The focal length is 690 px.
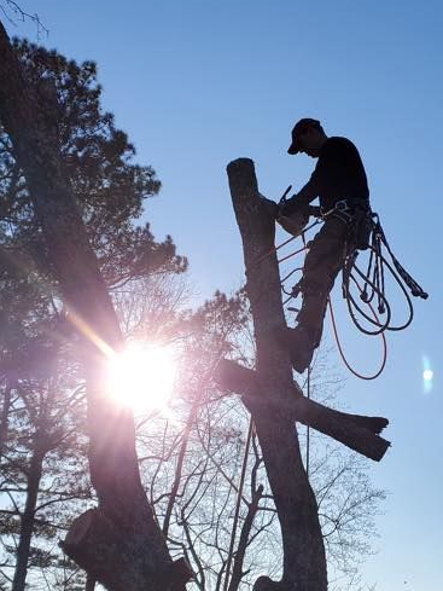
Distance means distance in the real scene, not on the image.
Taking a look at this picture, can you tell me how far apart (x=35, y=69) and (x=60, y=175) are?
8987mm

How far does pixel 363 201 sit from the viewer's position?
4.31 m

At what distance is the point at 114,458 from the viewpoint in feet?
9.64

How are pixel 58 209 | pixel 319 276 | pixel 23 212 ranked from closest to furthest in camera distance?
pixel 58 209, pixel 319 276, pixel 23 212

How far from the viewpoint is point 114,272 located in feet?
43.0

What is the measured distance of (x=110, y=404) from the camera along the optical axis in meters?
3.05

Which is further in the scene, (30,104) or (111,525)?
(30,104)

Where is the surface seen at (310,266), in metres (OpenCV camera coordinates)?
(0.55, -0.17, 4.21)

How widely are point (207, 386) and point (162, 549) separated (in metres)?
8.11

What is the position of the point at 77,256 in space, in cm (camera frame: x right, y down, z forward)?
(-65, -16, 324)

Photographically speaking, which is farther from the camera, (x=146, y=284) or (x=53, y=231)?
(x=146, y=284)

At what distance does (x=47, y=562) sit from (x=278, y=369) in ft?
35.2

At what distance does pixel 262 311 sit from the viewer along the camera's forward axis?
3936 mm

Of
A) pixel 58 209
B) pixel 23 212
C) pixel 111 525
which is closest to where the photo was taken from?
pixel 111 525

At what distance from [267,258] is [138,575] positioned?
2.02 m

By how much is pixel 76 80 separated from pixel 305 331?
10.6 m

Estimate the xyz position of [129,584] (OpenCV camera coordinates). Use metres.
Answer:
(-0.38, 1.18, 2.69)

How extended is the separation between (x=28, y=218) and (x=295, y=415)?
940cm

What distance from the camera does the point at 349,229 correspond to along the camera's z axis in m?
4.26

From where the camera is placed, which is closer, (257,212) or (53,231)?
(53,231)

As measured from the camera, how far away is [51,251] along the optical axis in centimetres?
327

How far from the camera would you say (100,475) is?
292 centimetres

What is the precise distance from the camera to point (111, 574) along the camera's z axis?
9.01ft
